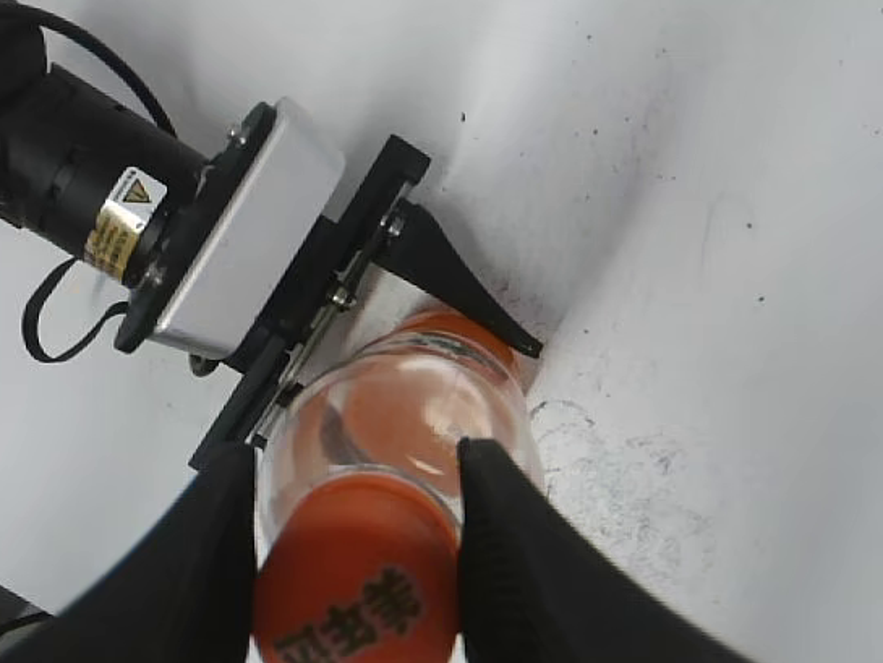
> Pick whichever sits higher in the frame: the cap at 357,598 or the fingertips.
The fingertips are higher in the frame.
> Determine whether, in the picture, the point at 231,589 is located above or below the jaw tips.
The point at 231,589 appears below the jaw tips in the picture.
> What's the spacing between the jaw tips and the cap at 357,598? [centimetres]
The cap at 357,598 is 1.7 cm away.
